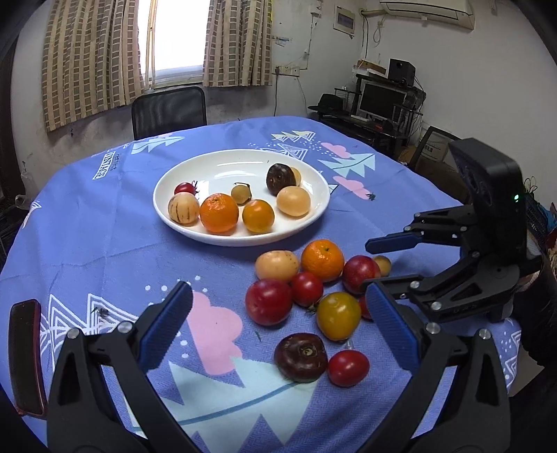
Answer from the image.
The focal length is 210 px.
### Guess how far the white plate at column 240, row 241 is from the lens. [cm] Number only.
20.6

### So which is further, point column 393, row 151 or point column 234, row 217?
point column 393, row 151

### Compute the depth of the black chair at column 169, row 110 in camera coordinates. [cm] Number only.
94.2

